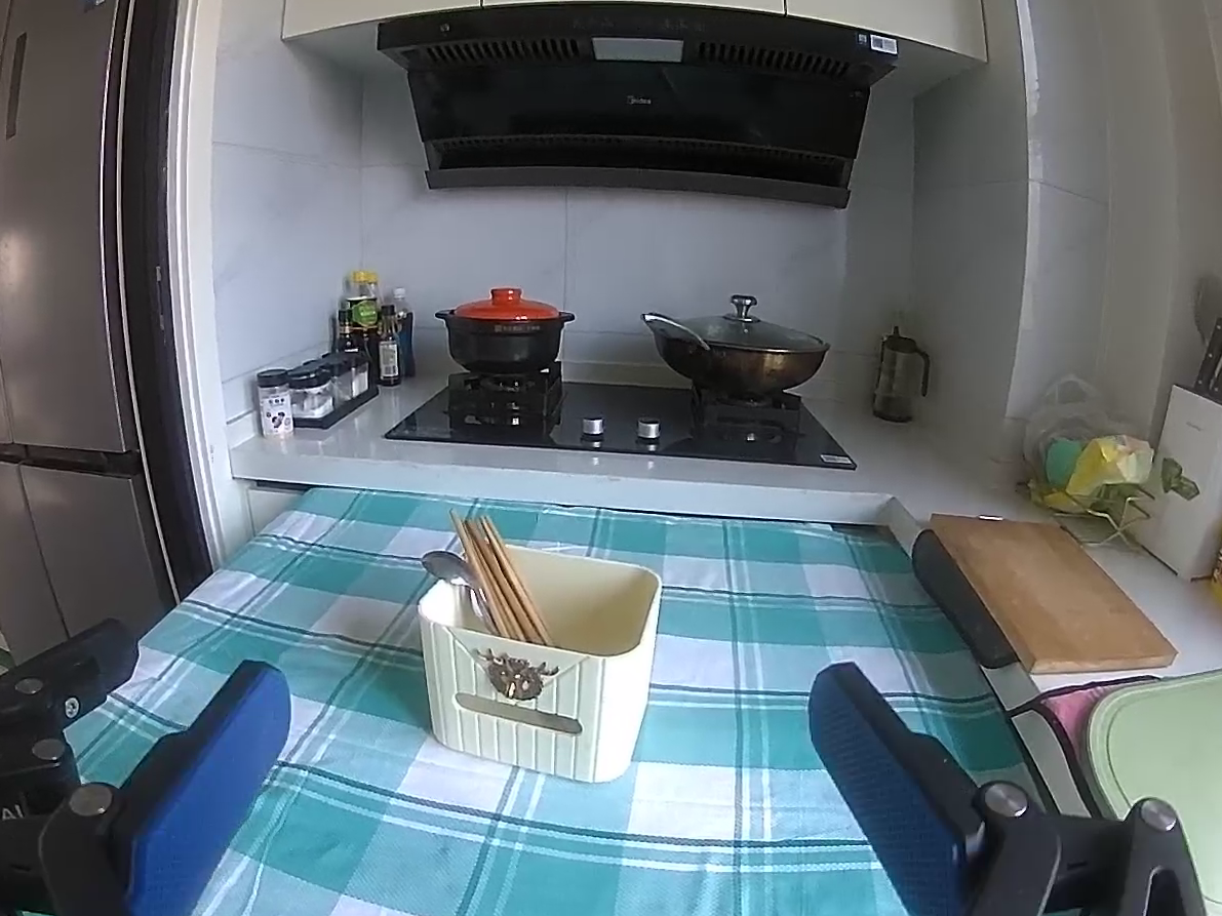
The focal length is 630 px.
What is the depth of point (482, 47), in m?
0.907
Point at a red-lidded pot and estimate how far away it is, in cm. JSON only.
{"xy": [504, 334], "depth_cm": 106.4}
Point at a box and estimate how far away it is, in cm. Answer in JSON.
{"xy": [560, 710], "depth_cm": 41.4}
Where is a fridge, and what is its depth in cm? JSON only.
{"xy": [25, 303], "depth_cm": 86.1}
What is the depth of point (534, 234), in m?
1.319
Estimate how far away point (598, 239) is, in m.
1.303
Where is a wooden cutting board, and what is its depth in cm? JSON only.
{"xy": [1062, 612], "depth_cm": 46.6}
